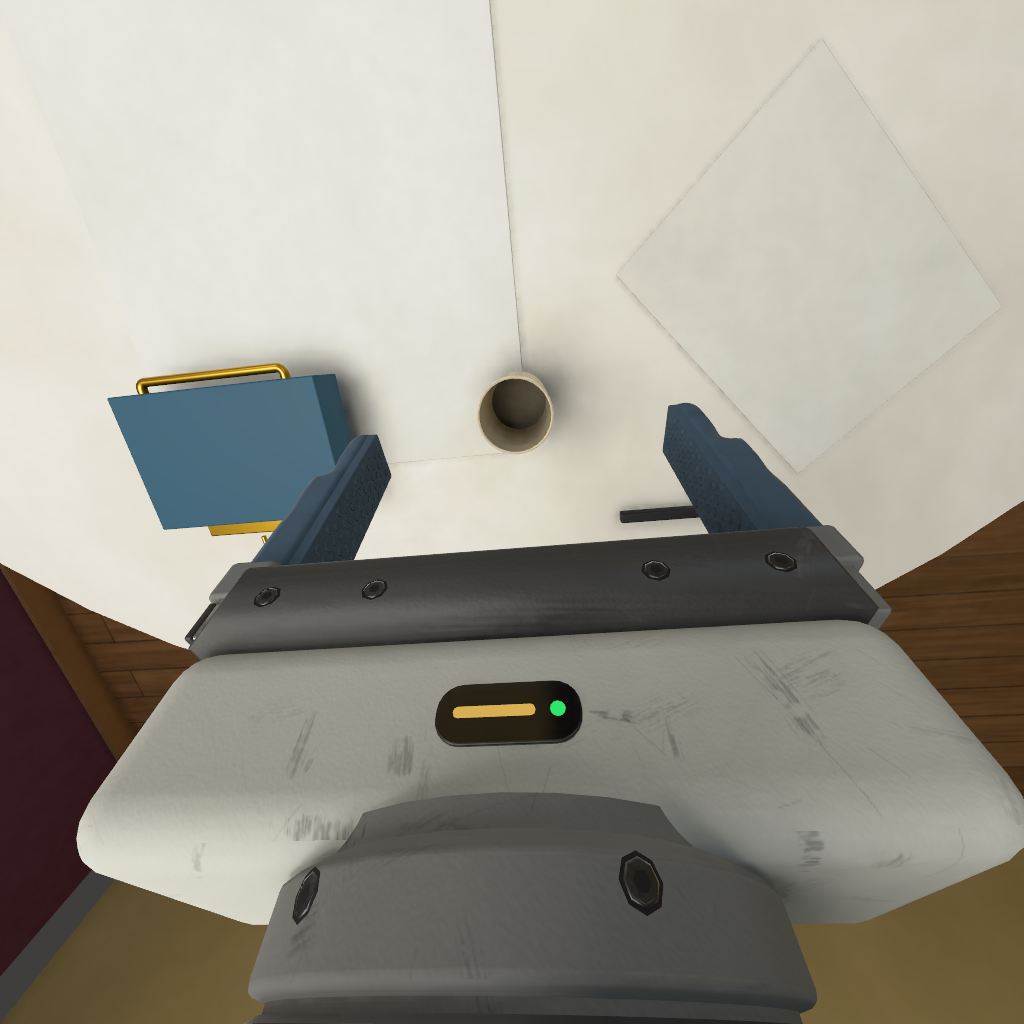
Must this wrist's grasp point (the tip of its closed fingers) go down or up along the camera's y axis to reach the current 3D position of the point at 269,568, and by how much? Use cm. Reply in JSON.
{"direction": "down", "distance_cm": 3.9}

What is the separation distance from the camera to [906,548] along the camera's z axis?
0.558m

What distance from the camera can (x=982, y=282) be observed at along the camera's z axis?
17.45 inches

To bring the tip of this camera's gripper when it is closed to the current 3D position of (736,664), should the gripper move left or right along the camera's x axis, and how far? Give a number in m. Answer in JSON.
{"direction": "right", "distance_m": 0.027}

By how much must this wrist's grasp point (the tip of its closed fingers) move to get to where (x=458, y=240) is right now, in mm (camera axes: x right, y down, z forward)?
(-63, -273, 291)

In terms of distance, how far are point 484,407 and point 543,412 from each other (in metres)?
0.112

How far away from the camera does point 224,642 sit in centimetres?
6.9

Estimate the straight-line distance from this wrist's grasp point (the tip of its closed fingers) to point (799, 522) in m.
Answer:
0.097

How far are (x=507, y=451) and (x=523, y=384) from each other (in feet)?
0.486

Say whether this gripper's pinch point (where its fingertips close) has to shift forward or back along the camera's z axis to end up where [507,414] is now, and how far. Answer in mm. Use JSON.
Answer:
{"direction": "forward", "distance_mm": 352}

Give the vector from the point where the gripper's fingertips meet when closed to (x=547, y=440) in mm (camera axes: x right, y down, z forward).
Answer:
(42, -65, 367)

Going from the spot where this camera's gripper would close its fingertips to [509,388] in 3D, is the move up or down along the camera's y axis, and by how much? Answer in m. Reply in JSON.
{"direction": "up", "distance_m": 0.124}

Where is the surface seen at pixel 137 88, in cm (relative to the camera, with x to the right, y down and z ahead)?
(-38.4, -43.4, 41.8)

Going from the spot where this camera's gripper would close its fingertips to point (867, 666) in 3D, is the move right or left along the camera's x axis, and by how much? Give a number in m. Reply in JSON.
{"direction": "right", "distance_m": 0.042}

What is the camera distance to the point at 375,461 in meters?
0.156

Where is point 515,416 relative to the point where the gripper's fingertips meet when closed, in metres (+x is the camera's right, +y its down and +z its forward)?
(0.001, -0.093, 0.352)

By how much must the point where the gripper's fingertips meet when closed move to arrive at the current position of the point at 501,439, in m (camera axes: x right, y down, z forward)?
(-0.015, -0.049, 0.268)

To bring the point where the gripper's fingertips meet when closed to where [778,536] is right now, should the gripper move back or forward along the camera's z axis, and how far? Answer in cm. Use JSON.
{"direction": "back", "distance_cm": 8.8}

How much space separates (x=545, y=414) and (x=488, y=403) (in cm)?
6.7

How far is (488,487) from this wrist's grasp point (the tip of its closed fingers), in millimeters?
395
